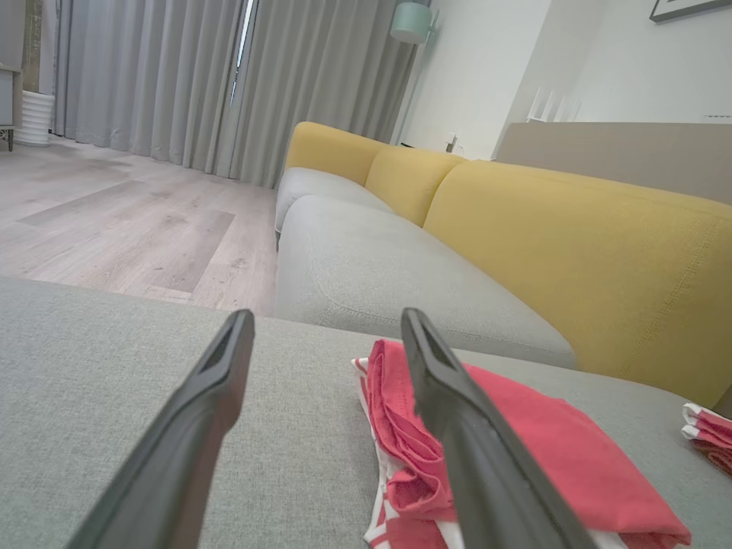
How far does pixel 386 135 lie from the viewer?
3.67 metres

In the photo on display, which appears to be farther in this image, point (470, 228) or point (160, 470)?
point (470, 228)

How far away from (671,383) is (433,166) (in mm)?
1300

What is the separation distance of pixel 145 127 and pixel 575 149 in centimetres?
333.1

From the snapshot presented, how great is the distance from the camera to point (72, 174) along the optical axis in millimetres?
1996

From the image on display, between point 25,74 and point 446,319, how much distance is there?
3.28 metres

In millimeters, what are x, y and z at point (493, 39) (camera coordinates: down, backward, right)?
(-1304, -2171, 700)

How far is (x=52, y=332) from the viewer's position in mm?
273

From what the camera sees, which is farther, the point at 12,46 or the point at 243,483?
the point at 12,46

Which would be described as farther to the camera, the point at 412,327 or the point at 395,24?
the point at 395,24

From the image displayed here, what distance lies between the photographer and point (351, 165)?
2793 millimetres

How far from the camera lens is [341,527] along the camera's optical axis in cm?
19.6

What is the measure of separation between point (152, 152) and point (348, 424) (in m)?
3.73

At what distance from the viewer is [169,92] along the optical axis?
10.210ft

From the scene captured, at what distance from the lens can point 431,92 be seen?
9.516 feet

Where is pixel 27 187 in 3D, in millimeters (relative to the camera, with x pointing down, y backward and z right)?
(-422, -1596, -1619)

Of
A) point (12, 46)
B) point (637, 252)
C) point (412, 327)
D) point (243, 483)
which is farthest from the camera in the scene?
point (12, 46)

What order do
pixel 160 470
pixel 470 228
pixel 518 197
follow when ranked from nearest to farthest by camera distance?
pixel 160 470 → pixel 518 197 → pixel 470 228

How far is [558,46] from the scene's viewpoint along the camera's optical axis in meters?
1.80

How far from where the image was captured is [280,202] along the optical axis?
6.416ft

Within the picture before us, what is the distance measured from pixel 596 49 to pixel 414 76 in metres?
1.86

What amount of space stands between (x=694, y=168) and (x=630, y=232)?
1.393ft

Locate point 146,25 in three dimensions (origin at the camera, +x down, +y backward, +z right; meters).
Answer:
(-2.071, -2.916, -1.806)
